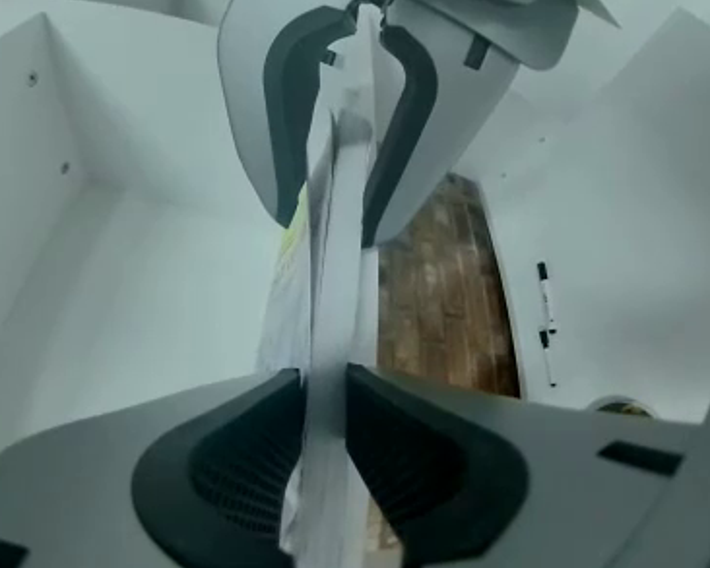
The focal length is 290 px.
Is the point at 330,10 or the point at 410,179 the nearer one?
the point at 330,10

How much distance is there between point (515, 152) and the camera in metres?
0.603

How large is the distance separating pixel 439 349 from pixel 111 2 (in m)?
0.694

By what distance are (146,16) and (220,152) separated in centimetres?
15.1

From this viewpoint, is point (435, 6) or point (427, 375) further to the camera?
point (427, 375)

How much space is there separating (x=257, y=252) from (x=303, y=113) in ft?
0.934

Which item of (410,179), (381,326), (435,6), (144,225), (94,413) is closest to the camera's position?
(435,6)

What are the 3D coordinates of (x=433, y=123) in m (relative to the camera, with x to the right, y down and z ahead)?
(0.028, -0.053, 0.088)

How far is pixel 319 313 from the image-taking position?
0.120 meters

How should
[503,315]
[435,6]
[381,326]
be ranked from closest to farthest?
[435,6] → [381,326] → [503,315]

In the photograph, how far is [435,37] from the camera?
0.230 ft

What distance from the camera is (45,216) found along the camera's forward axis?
0.221 m

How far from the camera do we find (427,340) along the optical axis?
0.518m

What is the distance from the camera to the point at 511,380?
56.7 centimetres

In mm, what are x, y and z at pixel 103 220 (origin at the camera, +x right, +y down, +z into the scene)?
(-315, -68, 283)

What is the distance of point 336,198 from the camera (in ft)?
0.414

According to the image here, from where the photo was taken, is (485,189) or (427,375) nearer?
(427,375)

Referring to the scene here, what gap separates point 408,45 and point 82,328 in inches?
14.78

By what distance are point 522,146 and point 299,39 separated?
0.691 meters

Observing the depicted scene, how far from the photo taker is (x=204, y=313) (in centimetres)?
31.5

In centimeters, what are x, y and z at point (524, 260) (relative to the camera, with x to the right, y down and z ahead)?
(35.3, -3.8, 58.0)

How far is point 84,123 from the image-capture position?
20.7 centimetres

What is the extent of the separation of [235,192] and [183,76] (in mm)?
153
